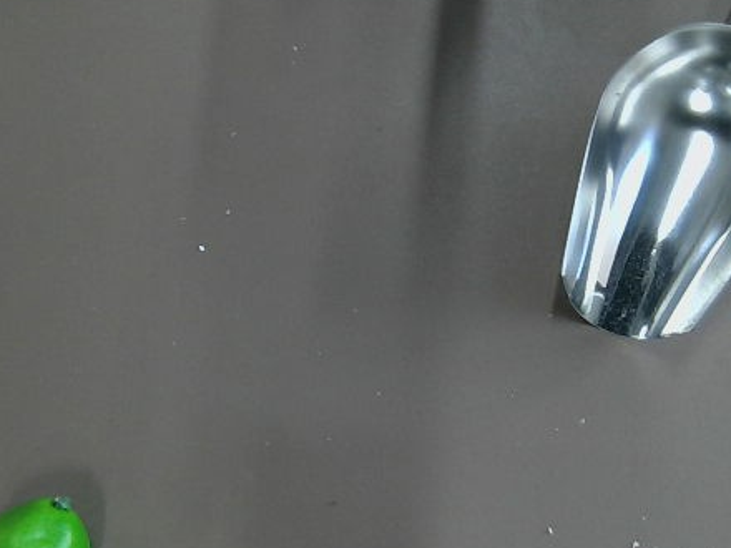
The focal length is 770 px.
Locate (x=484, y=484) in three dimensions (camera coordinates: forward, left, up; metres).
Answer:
(0.367, -0.058, -0.103)

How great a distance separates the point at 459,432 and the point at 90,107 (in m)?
0.263

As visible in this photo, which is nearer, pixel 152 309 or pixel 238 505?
pixel 238 505

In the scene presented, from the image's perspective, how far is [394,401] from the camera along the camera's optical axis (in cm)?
38.0

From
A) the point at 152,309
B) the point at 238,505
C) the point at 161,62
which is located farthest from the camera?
the point at 161,62

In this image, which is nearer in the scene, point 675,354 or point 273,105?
point 675,354

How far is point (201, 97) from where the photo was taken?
0.424 m

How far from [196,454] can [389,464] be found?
0.319 ft

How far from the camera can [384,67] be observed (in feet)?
1.361

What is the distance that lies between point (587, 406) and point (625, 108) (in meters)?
0.144

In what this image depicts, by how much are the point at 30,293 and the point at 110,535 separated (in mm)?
133

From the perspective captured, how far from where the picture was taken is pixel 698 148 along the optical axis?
0.361m

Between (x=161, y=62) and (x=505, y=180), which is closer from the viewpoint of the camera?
(x=505, y=180)

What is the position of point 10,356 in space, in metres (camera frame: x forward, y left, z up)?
(0.409, 0.184, -0.043)

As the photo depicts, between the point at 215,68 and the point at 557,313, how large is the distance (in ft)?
0.734

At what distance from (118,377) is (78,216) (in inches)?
3.52

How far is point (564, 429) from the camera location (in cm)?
36.8

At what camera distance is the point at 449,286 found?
388 millimetres

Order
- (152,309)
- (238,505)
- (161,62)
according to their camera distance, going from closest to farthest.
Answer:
1. (238,505)
2. (152,309)
3. (161,62)

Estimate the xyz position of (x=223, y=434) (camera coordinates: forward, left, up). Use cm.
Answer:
(38.8, 7.1, -8.1)

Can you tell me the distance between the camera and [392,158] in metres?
0.405

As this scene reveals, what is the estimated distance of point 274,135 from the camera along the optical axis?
415mm

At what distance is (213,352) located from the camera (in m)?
0.396
